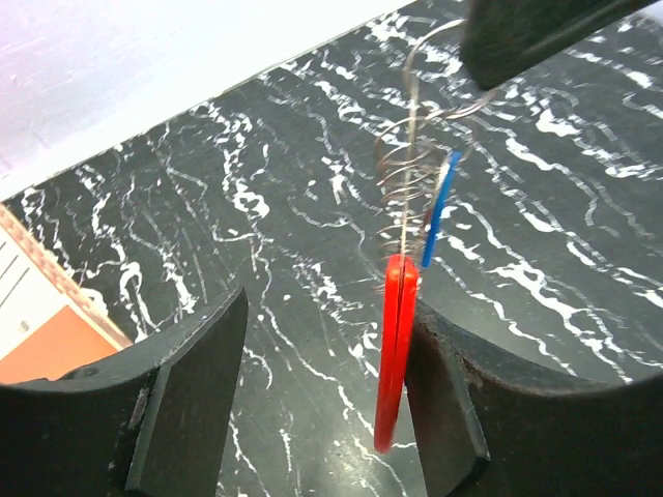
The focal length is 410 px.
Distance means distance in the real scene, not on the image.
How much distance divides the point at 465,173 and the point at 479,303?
0.138 metres

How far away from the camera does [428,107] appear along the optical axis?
17.60 inches

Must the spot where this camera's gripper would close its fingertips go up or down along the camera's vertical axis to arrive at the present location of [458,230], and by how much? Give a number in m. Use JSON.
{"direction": "up", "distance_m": 0.037}

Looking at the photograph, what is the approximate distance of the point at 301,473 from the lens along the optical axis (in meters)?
0.266

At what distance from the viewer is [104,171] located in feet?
1.462

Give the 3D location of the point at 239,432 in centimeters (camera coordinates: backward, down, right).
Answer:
(-28.4, 12.7, -5.9)

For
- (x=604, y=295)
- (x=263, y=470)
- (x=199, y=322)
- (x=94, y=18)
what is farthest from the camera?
(x=94, y=18)

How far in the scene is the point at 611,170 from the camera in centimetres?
37.4

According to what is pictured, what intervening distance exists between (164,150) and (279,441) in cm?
33.5

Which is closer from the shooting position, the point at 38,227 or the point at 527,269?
the point at 527,269

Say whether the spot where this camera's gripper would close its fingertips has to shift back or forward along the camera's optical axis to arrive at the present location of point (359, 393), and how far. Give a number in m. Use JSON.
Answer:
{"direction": "forward", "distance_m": 0.141}

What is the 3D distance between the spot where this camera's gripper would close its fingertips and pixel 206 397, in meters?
0.058

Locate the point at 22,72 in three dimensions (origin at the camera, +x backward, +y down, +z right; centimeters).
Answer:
(-40.0, -17.8, -30.1)

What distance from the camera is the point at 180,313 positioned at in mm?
341

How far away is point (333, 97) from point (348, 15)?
0.168m

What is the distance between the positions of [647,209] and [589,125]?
0.110m

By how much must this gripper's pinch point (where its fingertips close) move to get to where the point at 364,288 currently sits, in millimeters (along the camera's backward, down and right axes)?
(-186, 12, 35)

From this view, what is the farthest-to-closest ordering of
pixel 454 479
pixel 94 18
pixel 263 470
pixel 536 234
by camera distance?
1. pixel 94 18
2. pixel 536 234
3. pixel 263 470
4. pixel 454 479

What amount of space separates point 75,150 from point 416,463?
1.560 feet

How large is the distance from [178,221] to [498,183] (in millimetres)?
308

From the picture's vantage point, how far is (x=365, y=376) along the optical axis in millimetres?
296

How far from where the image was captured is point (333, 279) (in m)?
0.343

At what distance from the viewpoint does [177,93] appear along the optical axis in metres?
0.490

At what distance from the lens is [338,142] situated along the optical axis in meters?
0.431

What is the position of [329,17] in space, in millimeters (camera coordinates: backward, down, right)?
(-543, -316, 8)

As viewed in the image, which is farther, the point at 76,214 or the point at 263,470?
the point at 76,214

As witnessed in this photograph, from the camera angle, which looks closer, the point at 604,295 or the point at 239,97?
the point at 604,295
